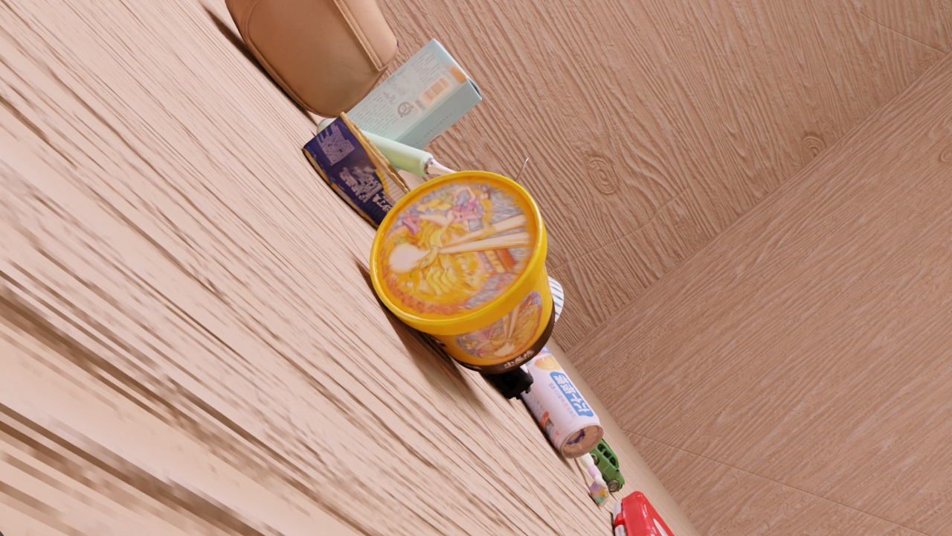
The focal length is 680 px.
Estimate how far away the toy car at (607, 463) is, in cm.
84.8
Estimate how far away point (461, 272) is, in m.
0.429
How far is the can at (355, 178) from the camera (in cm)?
64.8
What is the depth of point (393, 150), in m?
0.694
